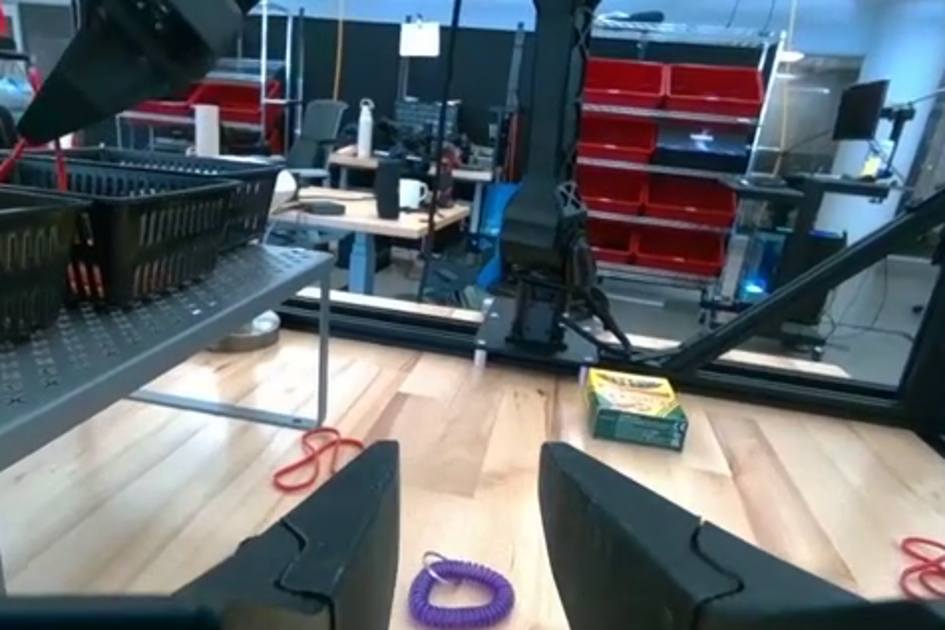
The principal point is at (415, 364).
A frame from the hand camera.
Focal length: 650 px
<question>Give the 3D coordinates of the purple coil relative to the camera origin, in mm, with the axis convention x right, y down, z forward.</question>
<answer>(12, 125, 316)</answer>
